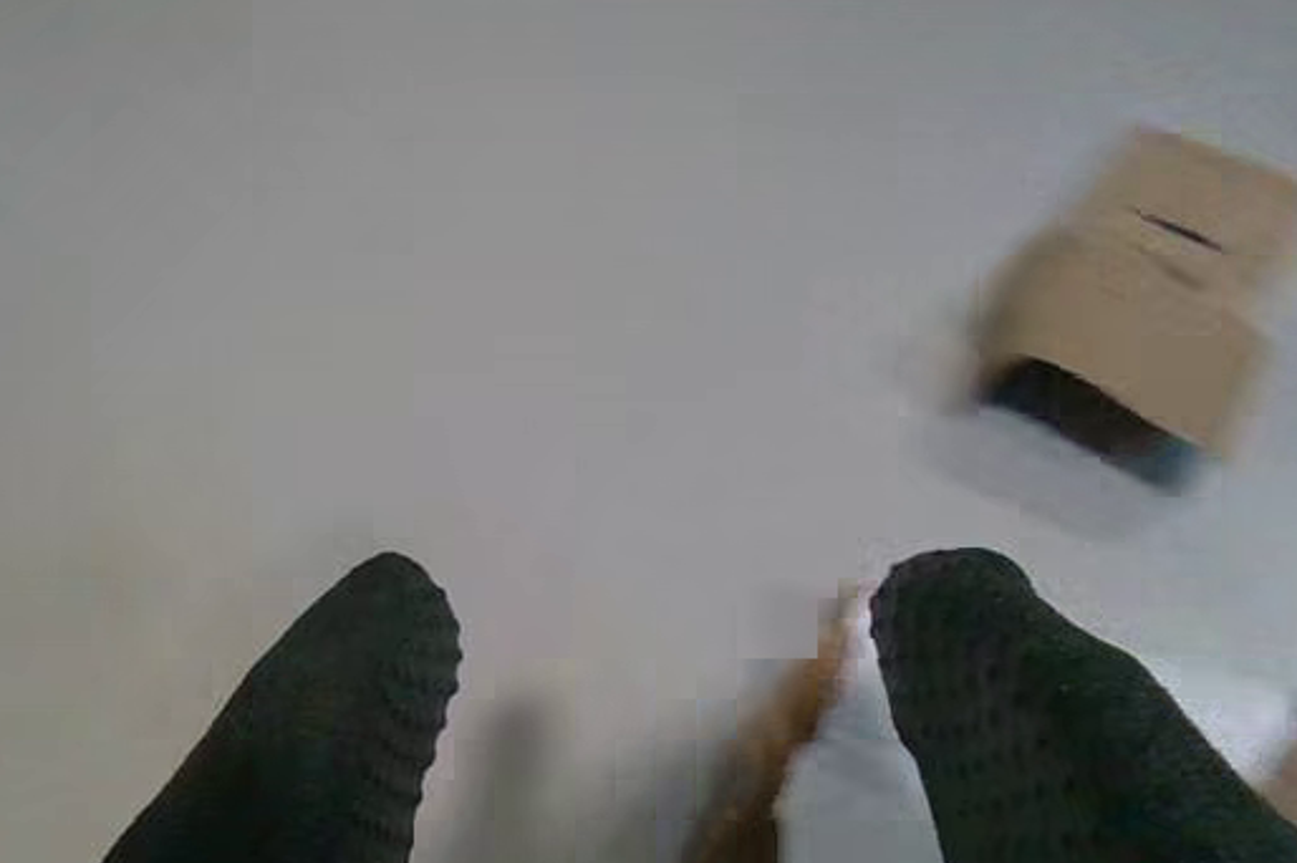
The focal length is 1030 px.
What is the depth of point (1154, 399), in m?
0.211
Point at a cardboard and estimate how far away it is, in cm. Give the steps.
Pixel: (1088, 309)
Endpoints: (1022, 253), (1264, 341)
Size in pixels = sqrt((1264 - 1022)**2 + (341 - 253)**2) = 258 px
True size ~ 6.0 cm
Depth = focal length * true size / size in pixels = 1030 * 6.0 / 258 = 24.0 cm
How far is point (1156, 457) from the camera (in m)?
0.222
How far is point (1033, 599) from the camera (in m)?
0.084
